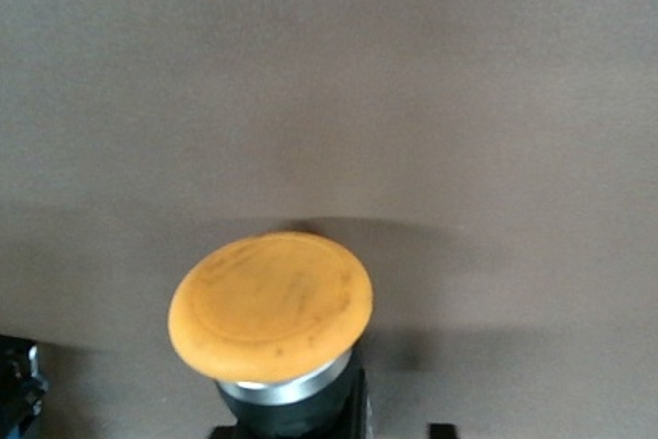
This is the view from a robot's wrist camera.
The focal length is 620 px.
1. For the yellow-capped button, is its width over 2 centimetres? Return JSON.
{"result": true}
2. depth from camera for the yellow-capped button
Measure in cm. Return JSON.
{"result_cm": 11.7}
